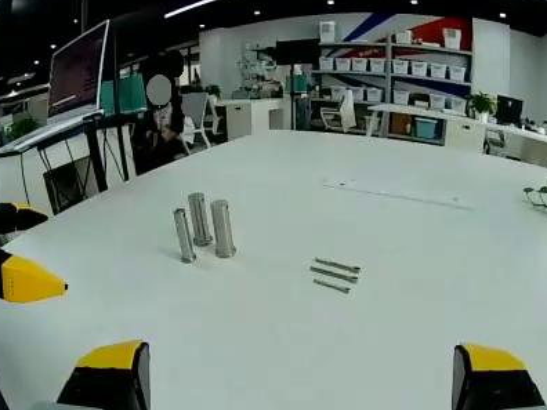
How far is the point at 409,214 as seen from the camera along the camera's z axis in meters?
0.38

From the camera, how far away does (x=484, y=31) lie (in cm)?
318.1

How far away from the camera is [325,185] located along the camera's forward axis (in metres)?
0.47

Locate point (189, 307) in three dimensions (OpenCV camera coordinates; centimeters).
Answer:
(-7.2, 8.6, 23.2)

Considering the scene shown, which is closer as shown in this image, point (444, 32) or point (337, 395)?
point (337, 395)

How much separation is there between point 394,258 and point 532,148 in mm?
3877

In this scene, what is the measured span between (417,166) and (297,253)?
432 mm

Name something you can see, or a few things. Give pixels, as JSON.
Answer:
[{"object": "metal pins", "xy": [202, 228]}]

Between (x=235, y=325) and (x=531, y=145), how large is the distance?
4.10 metres

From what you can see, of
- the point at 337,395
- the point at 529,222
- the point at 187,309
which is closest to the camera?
the point at 337,395

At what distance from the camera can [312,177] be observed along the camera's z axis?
50.7cm

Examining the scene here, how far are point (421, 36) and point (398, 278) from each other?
16.393 ft

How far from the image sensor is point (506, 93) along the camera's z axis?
2.70 metres

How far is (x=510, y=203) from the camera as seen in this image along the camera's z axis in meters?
0.41

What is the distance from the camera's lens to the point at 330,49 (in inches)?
166.35

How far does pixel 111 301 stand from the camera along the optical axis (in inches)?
9.20

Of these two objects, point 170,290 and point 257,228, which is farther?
point 257,228

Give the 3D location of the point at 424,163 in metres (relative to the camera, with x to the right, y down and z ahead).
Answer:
(0.350, -0.100, 0.613)
